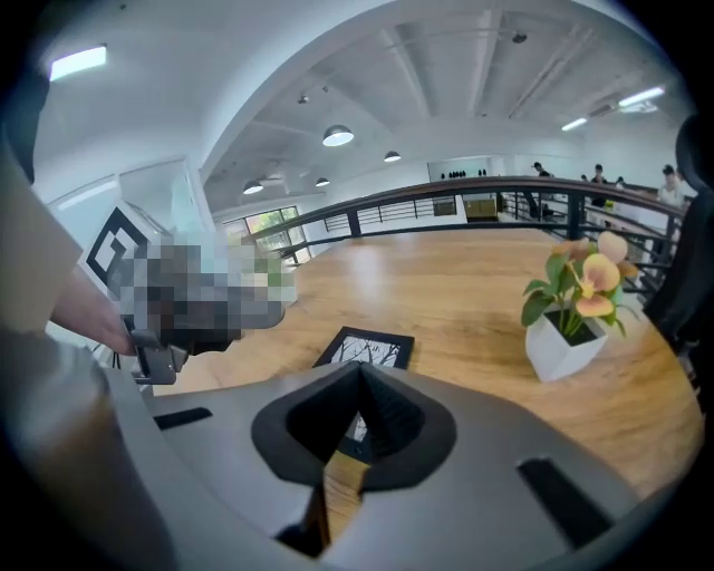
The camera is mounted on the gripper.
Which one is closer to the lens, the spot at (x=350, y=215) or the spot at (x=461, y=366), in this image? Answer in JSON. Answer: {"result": "spot at (x=461, y=366)"}
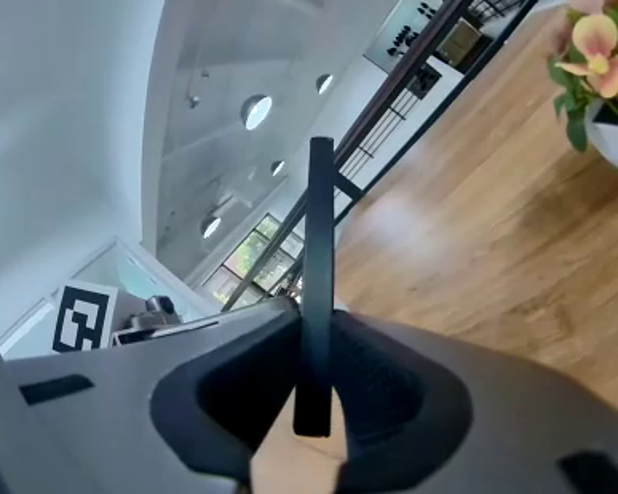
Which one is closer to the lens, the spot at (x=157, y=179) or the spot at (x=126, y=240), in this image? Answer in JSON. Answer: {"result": "spot at (x=157, y=179)"}
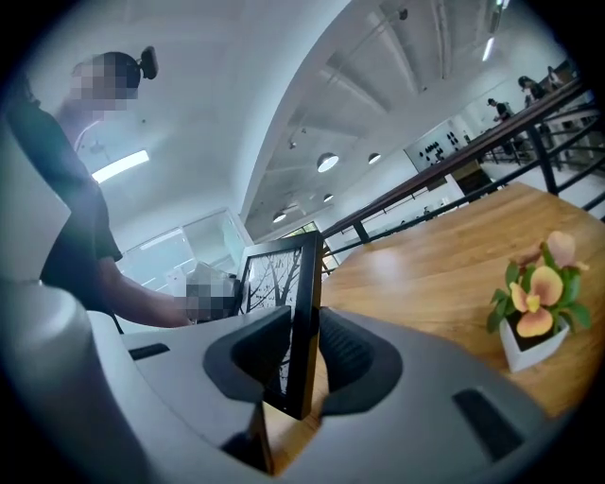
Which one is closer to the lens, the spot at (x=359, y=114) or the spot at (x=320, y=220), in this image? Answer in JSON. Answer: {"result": "spot at (x=359, y=114)"}
